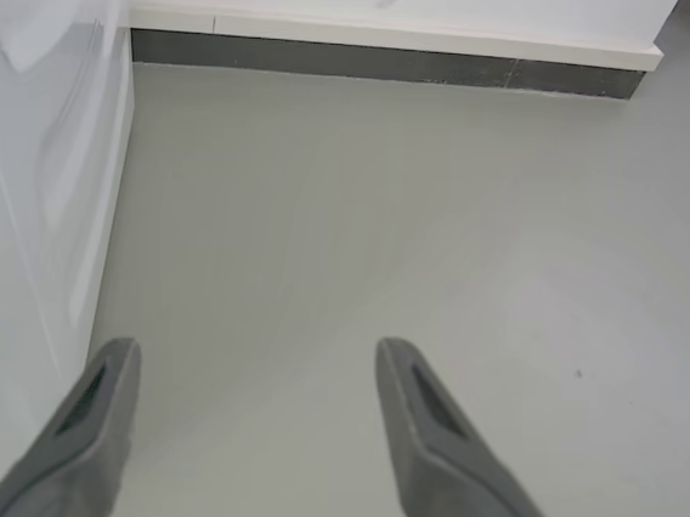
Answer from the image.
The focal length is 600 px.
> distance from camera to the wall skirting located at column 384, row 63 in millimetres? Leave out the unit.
845
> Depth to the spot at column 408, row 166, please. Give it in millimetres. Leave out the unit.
737
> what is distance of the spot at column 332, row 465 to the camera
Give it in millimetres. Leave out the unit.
451
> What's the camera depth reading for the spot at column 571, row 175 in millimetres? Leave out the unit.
782
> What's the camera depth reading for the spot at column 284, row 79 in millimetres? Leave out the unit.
825
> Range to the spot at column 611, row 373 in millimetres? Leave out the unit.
572
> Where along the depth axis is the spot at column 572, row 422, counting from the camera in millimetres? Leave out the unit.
526
